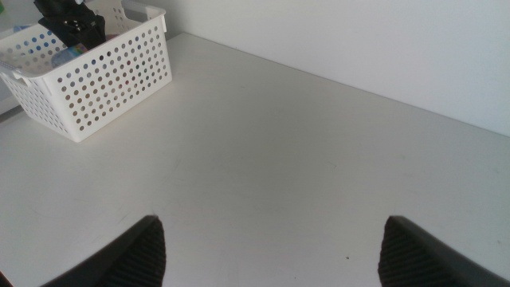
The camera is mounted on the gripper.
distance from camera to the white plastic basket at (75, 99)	56.9 centimeters
